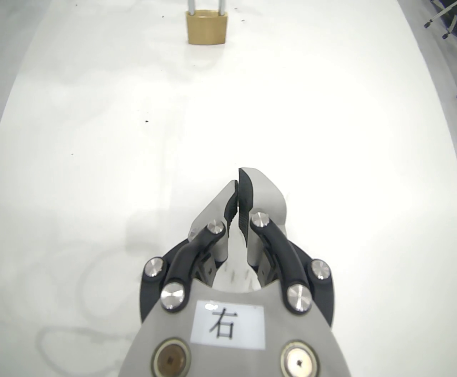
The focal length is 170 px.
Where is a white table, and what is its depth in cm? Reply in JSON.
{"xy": [321, 107], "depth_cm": 20.8}
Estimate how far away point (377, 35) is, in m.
0.265
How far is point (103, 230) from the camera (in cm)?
14.5
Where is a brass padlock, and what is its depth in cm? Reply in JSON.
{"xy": [207, 29], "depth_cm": 18.9}
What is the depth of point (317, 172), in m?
0.184
